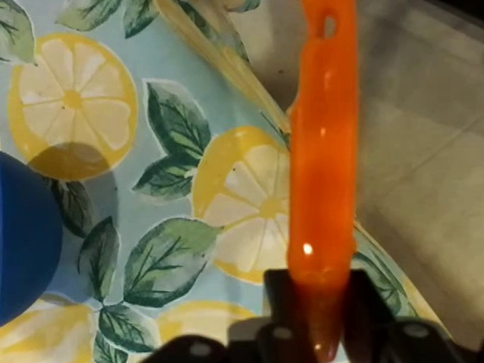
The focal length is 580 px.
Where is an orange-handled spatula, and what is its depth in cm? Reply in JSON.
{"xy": [324, 156], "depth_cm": 14.6}
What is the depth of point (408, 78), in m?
0.965
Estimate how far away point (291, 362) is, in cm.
11.6
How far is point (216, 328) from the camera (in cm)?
29.5
